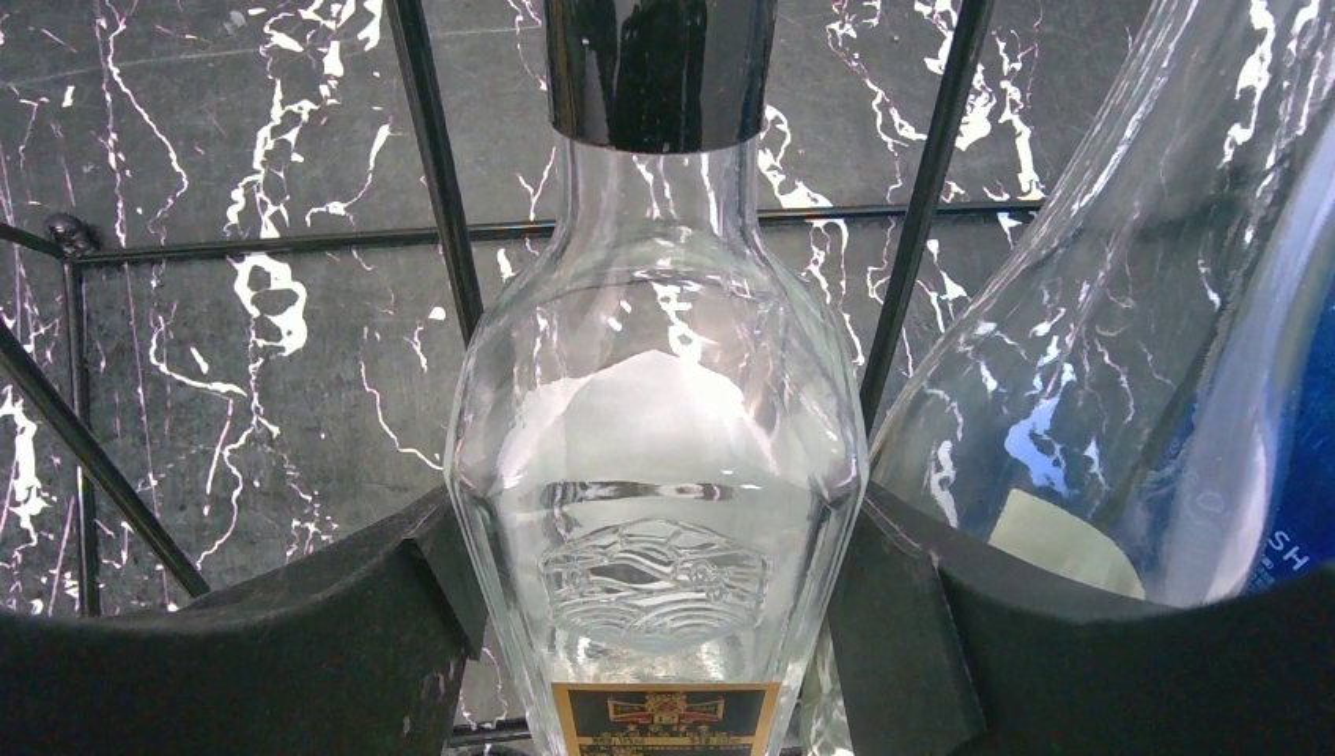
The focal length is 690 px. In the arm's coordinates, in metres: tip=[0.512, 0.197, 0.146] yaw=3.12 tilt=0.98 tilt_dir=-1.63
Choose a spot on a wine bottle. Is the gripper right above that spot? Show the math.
Wine bottle: at (655, 449)
Spot straight below the gripper: (660, 472)
Offset right in the image ≈ -0.004 m
Offset up in the image ≈ 0.004 m
Image right, in the arm's axes = (cos(yaw), sin(yaw)) = (cos(3.12), sin(3.12)) = (-1.000, 0.022)
Image up, in the arm's axes = (-sin(yaw), cos(yaw)) = (-0.022, -1.000)
Move = offset right × image right + offset up × image up = -0.004 × (-1.000, 0.022) + 0.004 × (-0.022, -1.000) = (0.004, -0.004) m
Target = tip + move = (0.512, 0.197) + (0.004, -0.004) = (0.516, 0.193) m
Distance to move = √(0.004² + (-0.004)²) = 0.006 m
Lined up (within 0.02 m)? 0.006 < 0.02, so yes
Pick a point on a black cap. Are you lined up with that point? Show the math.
Black cap: at (660, 62)
Spot straight below the gripper: (660, 472)
Offset right in the image ≈ -0.004 m
Offset up in the image ≈ 0.050 m
Image right, in the arm's axes = (cos(yaw), sin(yaw)) = (cos(3.12), sin(3.12)) = (-1.000, 0.022)
Image up, in the arm's axes = (-sin(yaw), cos(yaw)) = (-0.022, -1.000)
Move = offset right × image right + offset up × image up = -0.004 × (-1.000, 0.022) + 0.050 × (-0.022, -1.000) = (0.003, -0.050) m
Target = tip + move = (0.512, 0.197) + (0.003, -0.050) = (0.515, 0.147) m
Distance to move = √(0.003² + (-0.050)²) = 0.050 m
Lined up (within 0.02 m)? 0.050 ≥ 0.02, so no
